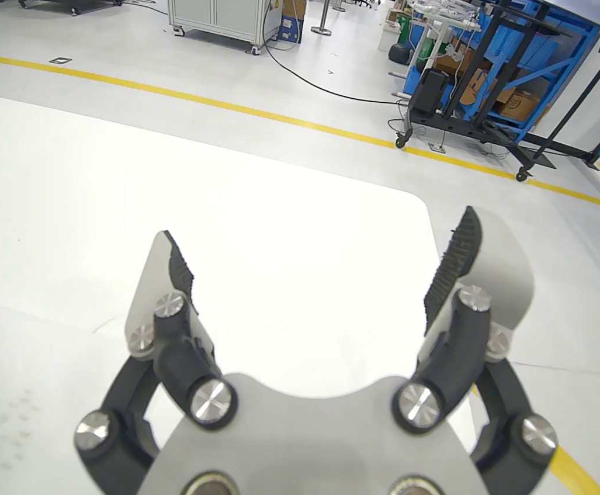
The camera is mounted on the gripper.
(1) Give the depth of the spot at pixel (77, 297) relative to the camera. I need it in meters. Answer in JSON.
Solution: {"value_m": 0.26}
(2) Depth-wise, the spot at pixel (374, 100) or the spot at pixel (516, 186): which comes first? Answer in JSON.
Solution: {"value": "spot at pixel (516, 186)"}
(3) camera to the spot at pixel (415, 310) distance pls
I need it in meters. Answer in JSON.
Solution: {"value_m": 0.32}
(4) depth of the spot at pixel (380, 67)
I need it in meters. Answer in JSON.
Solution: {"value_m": 2.94}
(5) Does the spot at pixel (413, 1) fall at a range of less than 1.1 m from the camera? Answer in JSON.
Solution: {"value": false}
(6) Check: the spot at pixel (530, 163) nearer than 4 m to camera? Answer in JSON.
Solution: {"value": true}
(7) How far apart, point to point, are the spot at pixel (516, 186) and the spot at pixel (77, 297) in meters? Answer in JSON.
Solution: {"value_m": 2.37}
